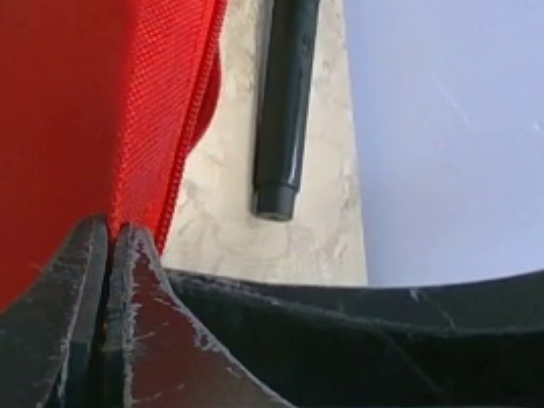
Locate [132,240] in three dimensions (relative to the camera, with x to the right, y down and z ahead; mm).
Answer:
(-23, 6, 128)

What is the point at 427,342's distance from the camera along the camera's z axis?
0.174 m

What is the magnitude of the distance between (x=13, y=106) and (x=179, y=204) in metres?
0.282

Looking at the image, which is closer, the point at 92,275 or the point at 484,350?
the point at 92,275

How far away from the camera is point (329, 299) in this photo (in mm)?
183

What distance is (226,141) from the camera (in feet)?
1.704

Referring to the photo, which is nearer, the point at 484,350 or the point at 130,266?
the point at 130,266

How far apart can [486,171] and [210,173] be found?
0.405 meters

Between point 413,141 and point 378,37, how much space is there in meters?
0.112

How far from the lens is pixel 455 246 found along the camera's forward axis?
0.835m

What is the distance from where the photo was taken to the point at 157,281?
4.35 inches

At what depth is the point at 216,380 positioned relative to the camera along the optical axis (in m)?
0.081

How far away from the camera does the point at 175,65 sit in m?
0.165

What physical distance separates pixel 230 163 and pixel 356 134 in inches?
13.65

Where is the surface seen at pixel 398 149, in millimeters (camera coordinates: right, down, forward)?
(128, -58, 839)

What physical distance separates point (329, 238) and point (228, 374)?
643mm

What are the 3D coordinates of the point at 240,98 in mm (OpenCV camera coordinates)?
(-22, -73, 546)

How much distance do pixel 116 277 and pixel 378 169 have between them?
0.749 m

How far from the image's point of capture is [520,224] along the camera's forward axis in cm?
81.2

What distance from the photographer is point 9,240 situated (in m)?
0.164
